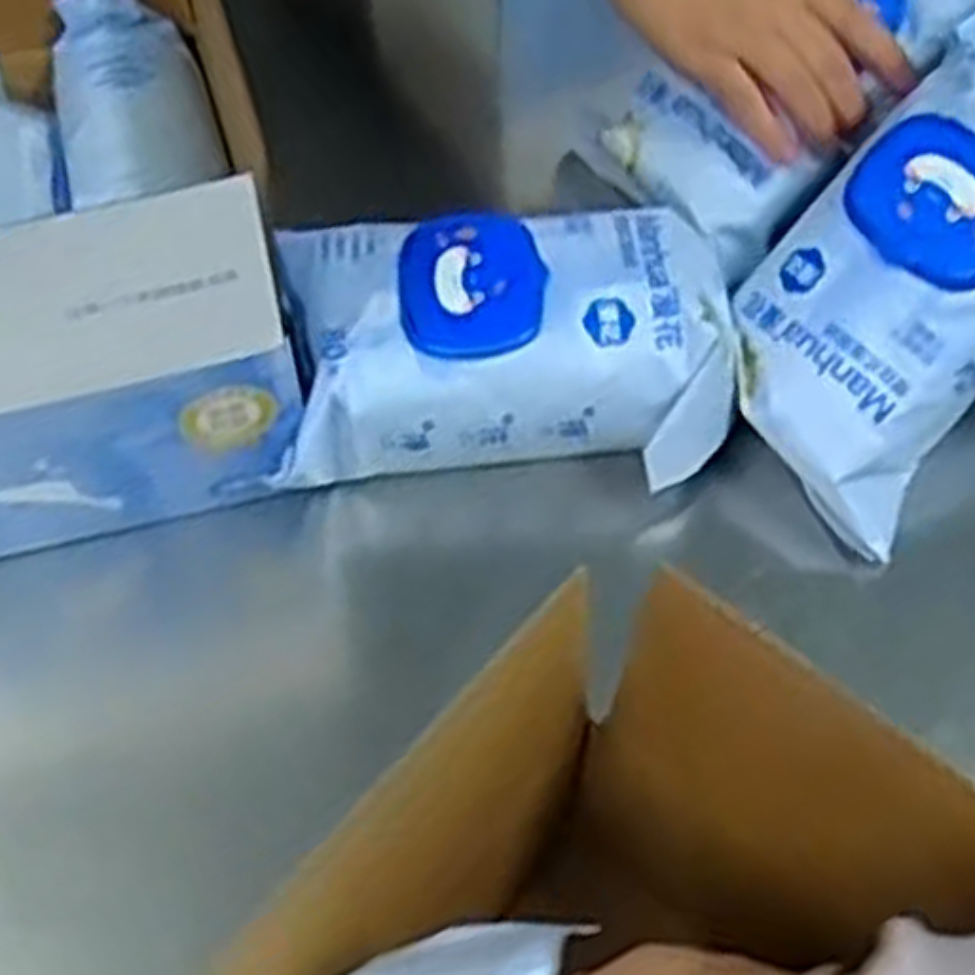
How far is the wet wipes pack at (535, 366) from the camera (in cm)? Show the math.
Endpoints: (305, 344), (737, 344)
Physical size ≈ 20.0 cm
Size in pixels = 737 - 305 = 432 px
Focal length ≈ 1380 px
Depth = focal length · physical size / size in pixels = 1380 · 20.0 / 432 = 63.9 cm
